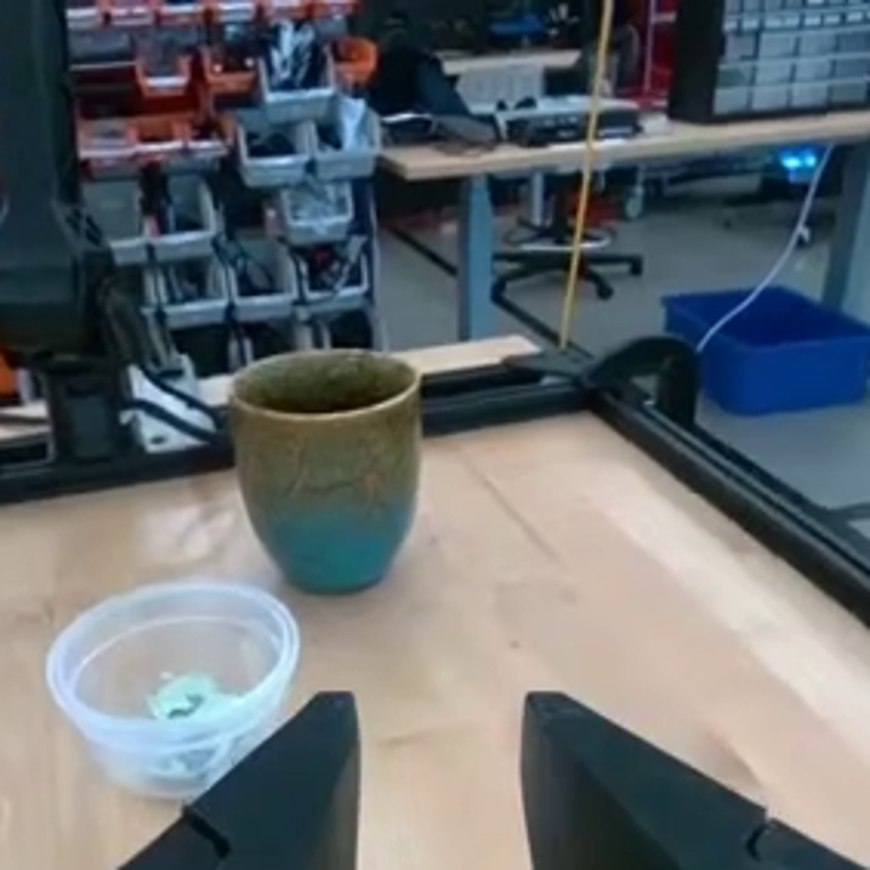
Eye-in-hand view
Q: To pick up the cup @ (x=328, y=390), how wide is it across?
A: Probably around 9.1 centimeters.
